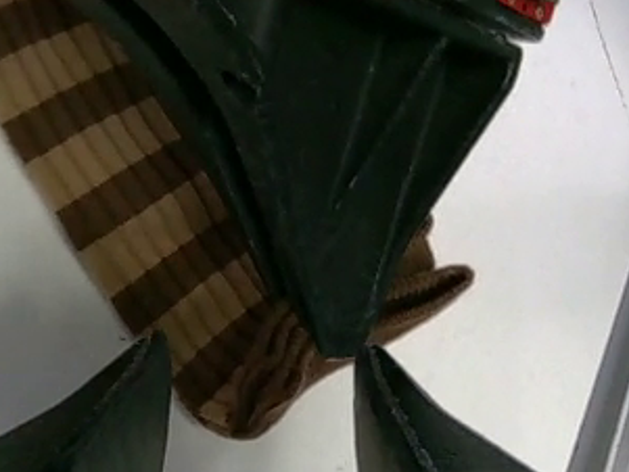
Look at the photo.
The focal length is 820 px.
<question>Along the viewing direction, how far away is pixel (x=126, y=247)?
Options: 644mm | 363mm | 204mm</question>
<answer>204mm</answer>
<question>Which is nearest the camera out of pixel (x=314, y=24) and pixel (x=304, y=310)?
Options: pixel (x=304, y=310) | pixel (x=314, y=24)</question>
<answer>pixel (x=314, y=24)</answer>
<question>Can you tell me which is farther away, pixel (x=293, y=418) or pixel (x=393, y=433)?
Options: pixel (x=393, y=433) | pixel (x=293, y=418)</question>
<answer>pixel (x=293, y=418)</answer>
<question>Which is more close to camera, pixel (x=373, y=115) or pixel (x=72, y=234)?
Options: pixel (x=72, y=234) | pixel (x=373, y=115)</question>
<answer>pixel (x=373, y=115)</answer>
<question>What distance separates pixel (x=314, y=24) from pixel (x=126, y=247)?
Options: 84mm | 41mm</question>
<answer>84mm</answer>
